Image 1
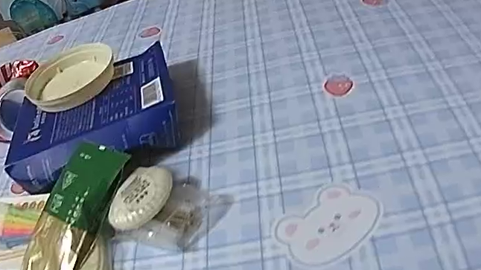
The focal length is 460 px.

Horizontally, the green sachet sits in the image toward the left.
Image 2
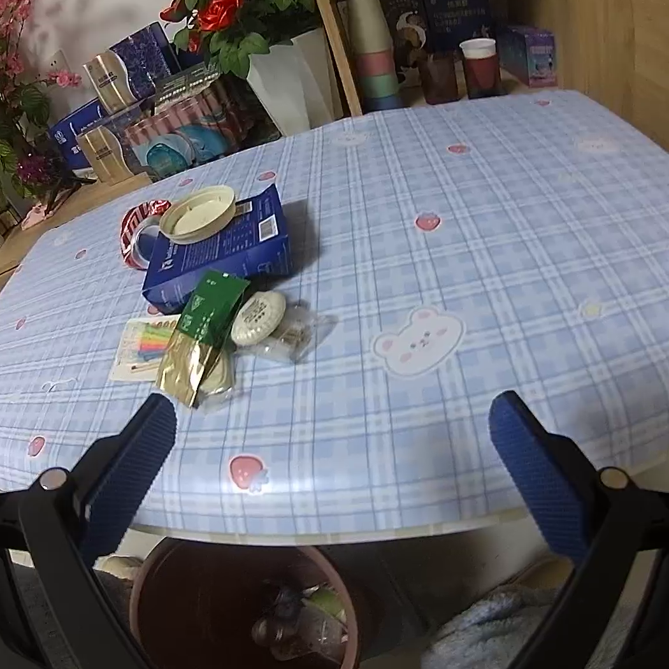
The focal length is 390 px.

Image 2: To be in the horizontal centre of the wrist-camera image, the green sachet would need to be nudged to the right.
